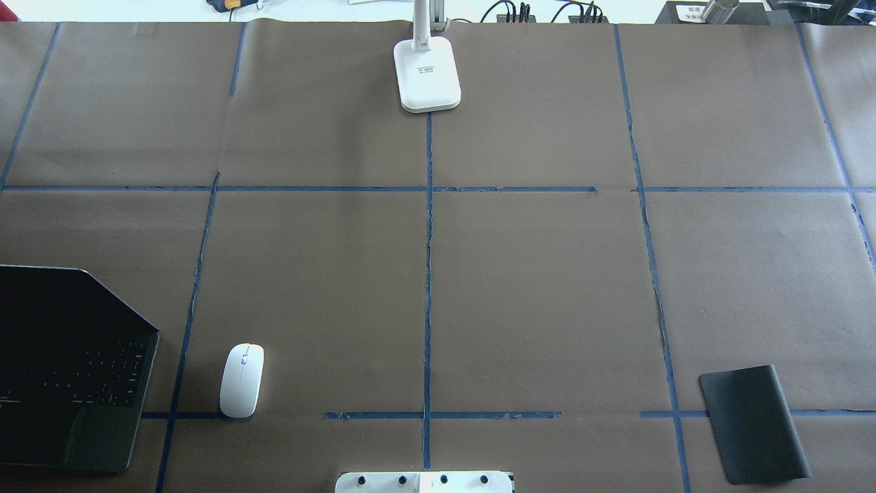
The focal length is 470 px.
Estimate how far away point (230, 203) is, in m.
0.89
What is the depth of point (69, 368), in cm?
76.6
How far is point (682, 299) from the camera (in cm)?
82.7
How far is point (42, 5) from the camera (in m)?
1.19
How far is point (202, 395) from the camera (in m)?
0.76
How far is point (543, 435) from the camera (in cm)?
74.9
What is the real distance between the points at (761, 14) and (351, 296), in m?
1.13
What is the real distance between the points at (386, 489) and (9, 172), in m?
0.91
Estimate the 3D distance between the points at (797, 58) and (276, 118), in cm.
110.9
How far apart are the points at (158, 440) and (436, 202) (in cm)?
59.8
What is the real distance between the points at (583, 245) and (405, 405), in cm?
42.0
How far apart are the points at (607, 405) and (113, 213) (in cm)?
93.2
